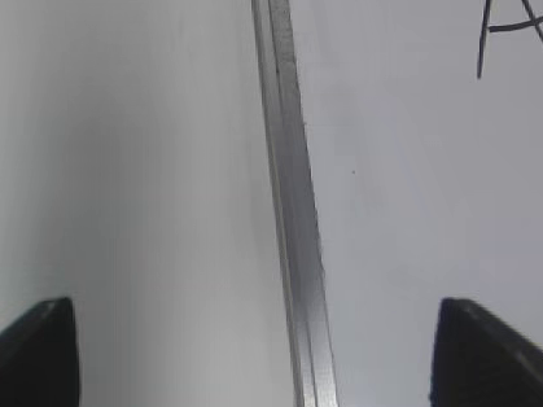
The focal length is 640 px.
Of the point at (0, 123) and the point at (489, 366), the one sitting further away is the point at (0, 123).
The distance between the lens and the point at (92, 68) is 34 centimetres.
The scene depth at the point at (268, 91) is 34 centimetres.
The camera is separated from the point at (513, 368) by 9 centimetres.
The range from the camera to the point at (90, 263) is 32 centimetres.
The z-distance from the camera to the point at (25, 346) is 10 centimetres.
